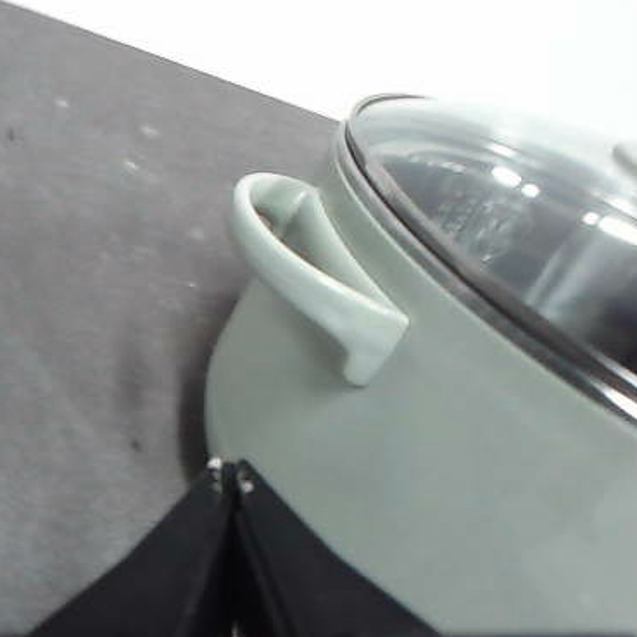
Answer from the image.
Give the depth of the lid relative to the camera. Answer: About 13.3 inches.
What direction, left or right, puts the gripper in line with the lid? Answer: Right.
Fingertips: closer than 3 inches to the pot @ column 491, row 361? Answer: No.
